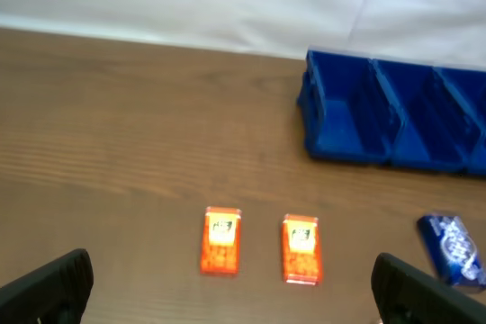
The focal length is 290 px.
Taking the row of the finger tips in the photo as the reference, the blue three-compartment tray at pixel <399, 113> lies above it.
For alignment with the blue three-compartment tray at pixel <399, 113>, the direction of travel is right.
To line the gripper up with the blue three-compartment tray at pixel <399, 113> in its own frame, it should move 18.8 centimetres right and 2.8 centimetres down.
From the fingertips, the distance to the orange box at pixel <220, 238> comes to 19.8 centimetres.
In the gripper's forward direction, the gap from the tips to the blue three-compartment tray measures 27.7 centimetres.
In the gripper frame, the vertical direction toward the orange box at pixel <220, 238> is down.
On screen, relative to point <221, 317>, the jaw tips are higher.
